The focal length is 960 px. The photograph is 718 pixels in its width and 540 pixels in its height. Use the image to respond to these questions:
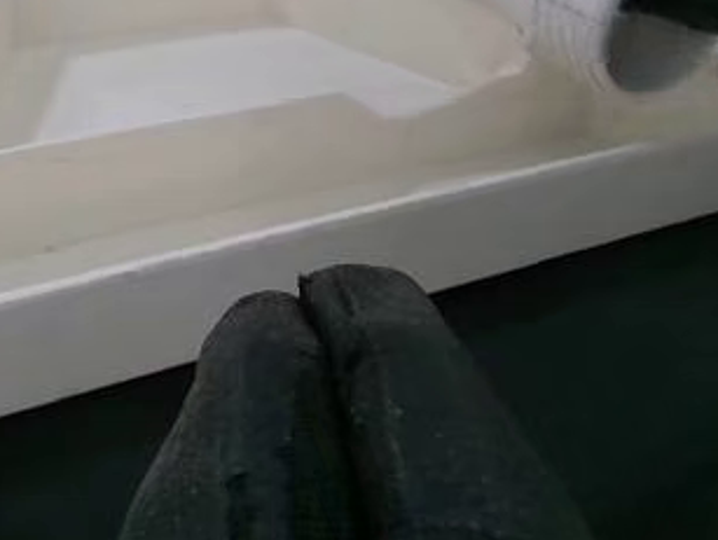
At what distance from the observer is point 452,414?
0.232 ft

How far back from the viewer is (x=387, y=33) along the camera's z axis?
35.5 centimetres

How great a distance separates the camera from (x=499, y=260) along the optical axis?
0.888 ft

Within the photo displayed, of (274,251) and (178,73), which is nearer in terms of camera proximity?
(274,251)

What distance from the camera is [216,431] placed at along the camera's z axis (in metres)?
0.071

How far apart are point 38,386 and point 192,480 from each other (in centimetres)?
15.2

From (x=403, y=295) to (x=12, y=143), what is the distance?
0.227m

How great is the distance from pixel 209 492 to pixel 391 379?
16 mm

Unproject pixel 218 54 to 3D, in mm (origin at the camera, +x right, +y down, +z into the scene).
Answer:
(-52, -79, 346)

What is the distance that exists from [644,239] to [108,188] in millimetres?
164

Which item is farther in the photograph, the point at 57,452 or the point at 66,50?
the point at 66,50

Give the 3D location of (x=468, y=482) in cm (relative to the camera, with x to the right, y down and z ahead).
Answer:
(0.7, 1.4, 6.5)

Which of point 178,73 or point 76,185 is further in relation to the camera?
point 178,73

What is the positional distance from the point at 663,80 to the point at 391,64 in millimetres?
108

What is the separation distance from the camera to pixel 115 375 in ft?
0.711

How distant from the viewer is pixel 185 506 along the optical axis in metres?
0.066

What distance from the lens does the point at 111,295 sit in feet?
0.665

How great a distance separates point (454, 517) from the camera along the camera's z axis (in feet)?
0.207

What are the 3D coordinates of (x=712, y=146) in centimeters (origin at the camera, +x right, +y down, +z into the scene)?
(10.4, -3.7, 29.5)

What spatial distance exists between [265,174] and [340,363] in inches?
7.58

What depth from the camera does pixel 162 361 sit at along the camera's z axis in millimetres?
222
